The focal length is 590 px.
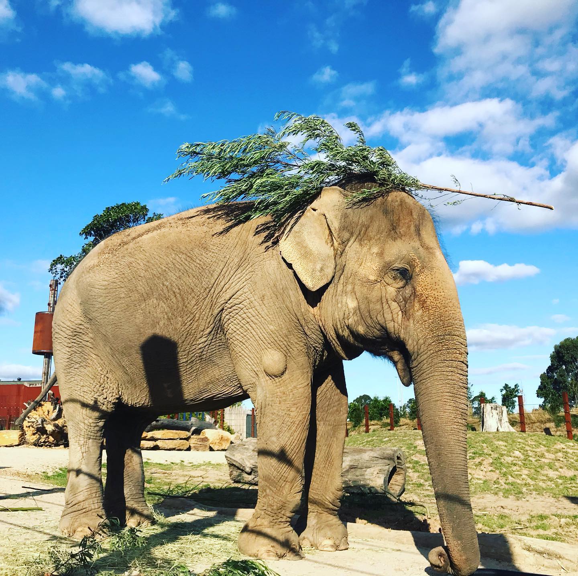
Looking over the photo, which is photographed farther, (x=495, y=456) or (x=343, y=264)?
(x=495, y=456)

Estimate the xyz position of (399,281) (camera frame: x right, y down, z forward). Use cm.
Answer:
(92, -5, 491)

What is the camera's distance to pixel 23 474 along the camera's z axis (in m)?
12.3

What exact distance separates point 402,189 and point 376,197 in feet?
1.11

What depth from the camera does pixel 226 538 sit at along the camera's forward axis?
5.68m

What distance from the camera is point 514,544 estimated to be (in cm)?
518

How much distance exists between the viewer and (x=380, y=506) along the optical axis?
902 cm

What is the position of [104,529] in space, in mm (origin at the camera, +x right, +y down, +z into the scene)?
(-1804, 2365, 5793)

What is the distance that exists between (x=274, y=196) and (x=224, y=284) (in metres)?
0.96

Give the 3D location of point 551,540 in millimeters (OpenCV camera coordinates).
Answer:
(3138, 3013, 7074)

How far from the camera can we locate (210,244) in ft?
19.1

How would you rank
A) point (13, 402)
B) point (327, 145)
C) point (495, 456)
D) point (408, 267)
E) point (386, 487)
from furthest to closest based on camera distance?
point (13, 402)
point (495, 456)
point (386, 487)
point (327, 145)
point (408, 267)

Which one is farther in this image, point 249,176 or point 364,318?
point 249,176

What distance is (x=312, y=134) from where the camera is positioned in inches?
236

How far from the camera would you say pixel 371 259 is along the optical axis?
16.6 feet

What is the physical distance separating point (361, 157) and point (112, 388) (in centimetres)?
345

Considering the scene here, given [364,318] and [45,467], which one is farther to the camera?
[45,467]

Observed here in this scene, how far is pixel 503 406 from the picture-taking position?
19.0 metres

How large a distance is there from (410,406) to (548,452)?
65.7 ft

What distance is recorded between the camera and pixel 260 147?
614cm

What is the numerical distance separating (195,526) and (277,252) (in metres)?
3.18

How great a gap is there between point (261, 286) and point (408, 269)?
1331 millimetres

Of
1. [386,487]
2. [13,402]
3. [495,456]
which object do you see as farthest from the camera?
[13,402]
